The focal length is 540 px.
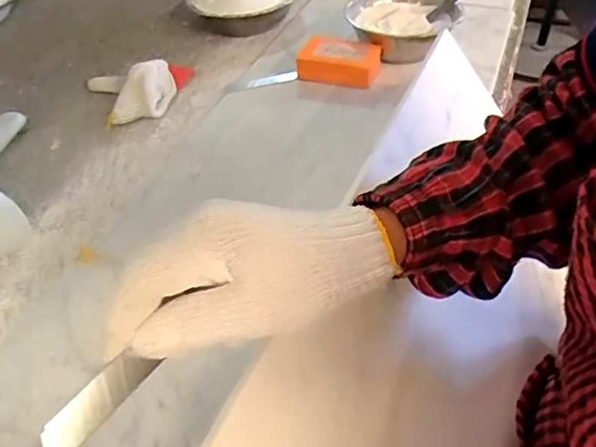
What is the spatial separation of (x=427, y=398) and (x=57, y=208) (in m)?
0.401

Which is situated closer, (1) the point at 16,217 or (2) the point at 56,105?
(1) the point at 16,217

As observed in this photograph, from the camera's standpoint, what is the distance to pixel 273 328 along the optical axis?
0.254 metres

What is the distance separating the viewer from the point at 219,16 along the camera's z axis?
751 millimetres

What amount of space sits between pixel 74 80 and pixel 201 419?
0.541 metres

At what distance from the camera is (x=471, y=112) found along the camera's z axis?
563 mm

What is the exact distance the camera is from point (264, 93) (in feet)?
2.117

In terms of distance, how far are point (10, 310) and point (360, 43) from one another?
48.5 centimetres

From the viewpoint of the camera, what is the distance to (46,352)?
16.58 inches

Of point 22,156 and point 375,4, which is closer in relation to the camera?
point 22,156

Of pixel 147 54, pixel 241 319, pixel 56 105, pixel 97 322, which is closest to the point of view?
pixel 241 319

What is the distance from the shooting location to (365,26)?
71.2 cm

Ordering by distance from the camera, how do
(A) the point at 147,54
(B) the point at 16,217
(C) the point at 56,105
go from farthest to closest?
1. (A) the point at 147,54
2. (C) the point at 56,105
3. (B) the point at 16,217

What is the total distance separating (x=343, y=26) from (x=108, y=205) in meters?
0.407

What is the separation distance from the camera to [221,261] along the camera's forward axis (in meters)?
0.252

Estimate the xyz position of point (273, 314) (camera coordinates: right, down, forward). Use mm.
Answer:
(-11, 43, 251)

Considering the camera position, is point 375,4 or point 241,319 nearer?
point 241,319

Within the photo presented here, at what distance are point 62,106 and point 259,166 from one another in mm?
307

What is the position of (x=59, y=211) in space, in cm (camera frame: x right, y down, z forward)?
(-24.0, -1.2, 54.8)

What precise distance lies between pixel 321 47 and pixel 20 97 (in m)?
0.404

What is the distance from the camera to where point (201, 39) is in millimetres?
797

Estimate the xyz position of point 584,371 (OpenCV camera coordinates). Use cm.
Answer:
(15.0, 7.8, 28.1)

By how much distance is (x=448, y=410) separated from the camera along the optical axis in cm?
39.1
